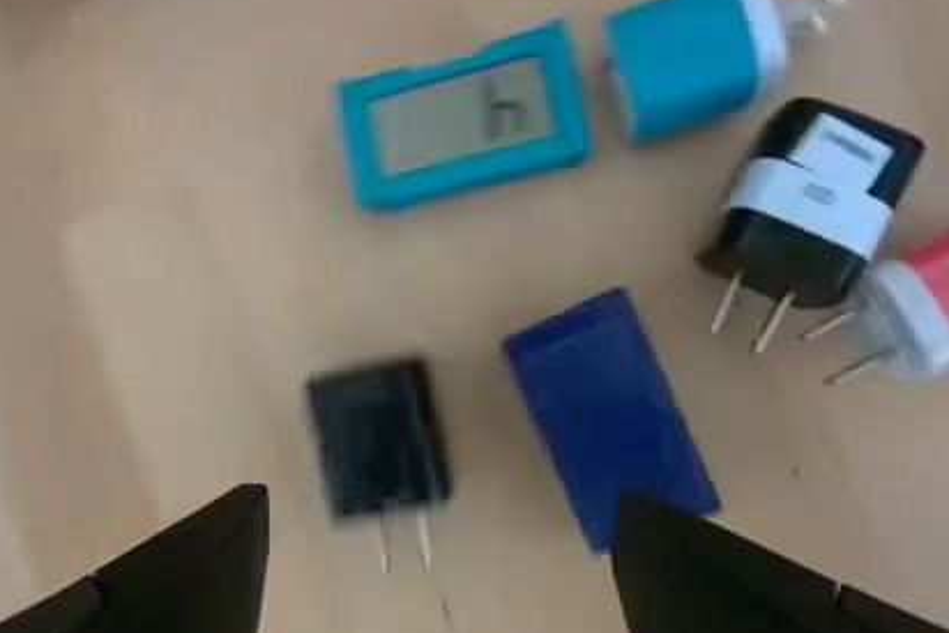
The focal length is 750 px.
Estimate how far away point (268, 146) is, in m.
0.221
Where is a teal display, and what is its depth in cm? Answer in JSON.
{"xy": [459, 116], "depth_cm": 19.8}
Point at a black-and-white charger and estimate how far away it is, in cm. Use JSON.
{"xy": [805, 192], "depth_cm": 16.4}
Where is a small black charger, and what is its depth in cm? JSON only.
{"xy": [378, 436], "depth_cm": 18.4}
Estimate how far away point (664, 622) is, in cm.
8.9
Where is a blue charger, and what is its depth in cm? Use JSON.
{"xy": [696, 51], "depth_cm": 17.1}
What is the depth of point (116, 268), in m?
0.231
